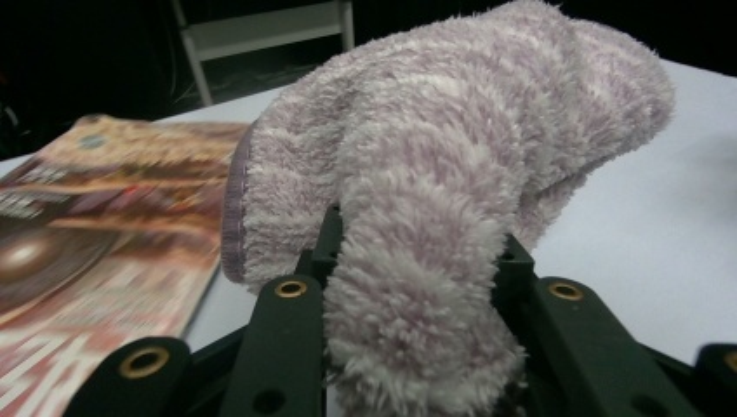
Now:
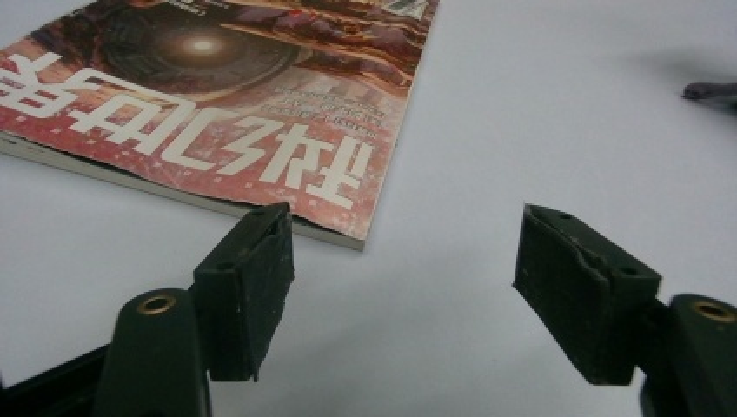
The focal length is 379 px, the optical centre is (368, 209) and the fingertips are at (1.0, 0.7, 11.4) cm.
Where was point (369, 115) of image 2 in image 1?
[160, 304]
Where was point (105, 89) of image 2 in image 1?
out of view
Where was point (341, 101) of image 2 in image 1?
[137, 294]
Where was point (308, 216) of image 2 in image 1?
out of view
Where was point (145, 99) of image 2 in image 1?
out of view
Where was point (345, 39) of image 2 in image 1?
[170, 210]
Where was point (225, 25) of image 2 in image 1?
[53, 223]
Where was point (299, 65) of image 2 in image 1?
[113, 254]
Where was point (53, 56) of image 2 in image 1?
out of view
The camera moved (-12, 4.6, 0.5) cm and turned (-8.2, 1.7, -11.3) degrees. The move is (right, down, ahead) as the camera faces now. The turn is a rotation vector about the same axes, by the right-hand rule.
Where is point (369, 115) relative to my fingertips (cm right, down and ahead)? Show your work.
Match in image 1: (160, 304)
Lens distortion: small
Without the rotation = (160, 304) rotated by (8.2, -1.7, 11.3) degrees = (140, 206)
Shift in x = 140 − 369 = -229 px
Pixels from centre = 140 − 368 = -228 px
Depth = (focal length × move right − pixels from centre × move ahead) ÷ shift = (379 × (-12) − (-228) × 0.5) ÷ (-229) = (-4548 − (-114)) ÷ (-229) = -4434 ÷ (-229) = 19.4 cm
Right of the camera = (x − centre x) × depth ÷ focal length = (369 − 368) × 19.4 ÷ 379 = 0.1 cm
Down from the camera = (y − centre y) × depth ÷ focal length = (115 − 209) × 19.4 ÷ 379 = -4.8 cm
From the fingertips = (right, down, depth) − fingertips = (0.1, -4.8, 19.4) − (1.0, 0.7, 11.4) = (-0.9, -5.5, 8.0) cm
Would closing now pinch that exact spot? no
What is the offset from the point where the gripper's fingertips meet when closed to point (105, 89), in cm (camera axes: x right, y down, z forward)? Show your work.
Match in image 1: out of view, so can't triangulate
Depth by eye ≈ 17.6 cm
Right of the camera ≈ -12.4 cm
Down from the camera ≈ -5.6 cm
From the fingertips = (right, down, depth) − fingertips = (-12.4, -5.6, 17.6) − (1.0, 0.7, 11.4) = (-13.4, -6.3, 6.2) cm
Would closing now pinch that exact spot? no
